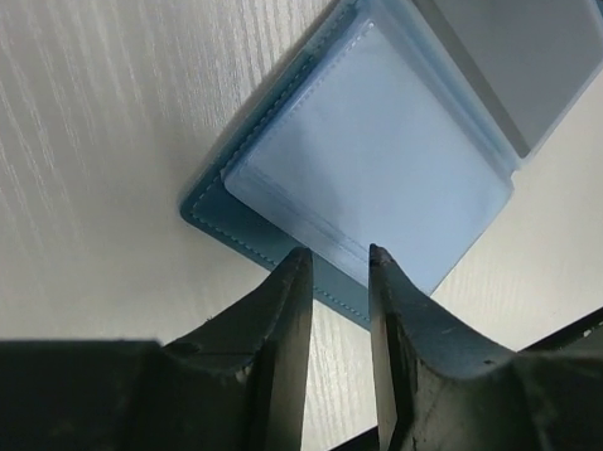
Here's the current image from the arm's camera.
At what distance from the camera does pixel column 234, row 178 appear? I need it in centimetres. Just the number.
13.9
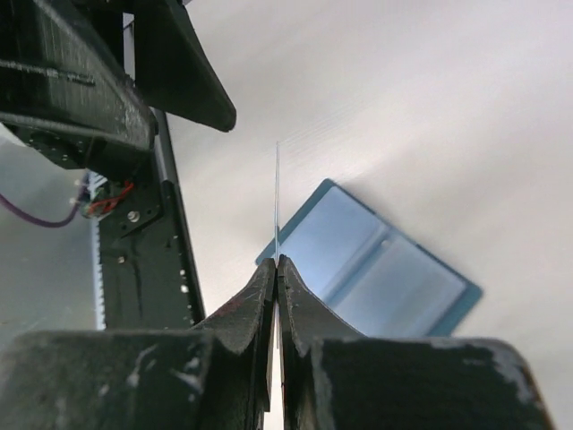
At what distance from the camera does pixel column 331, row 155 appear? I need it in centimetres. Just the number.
34.3
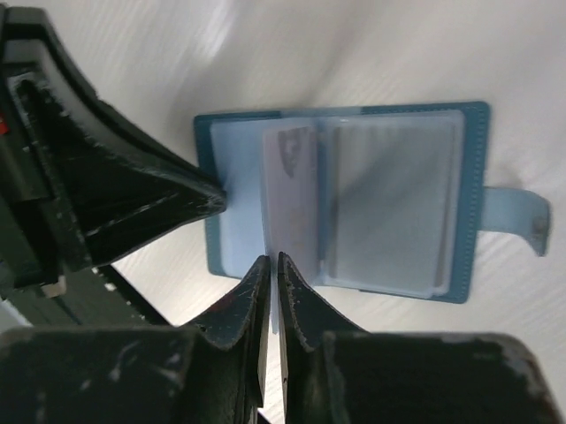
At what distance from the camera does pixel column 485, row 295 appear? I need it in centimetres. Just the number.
18.1
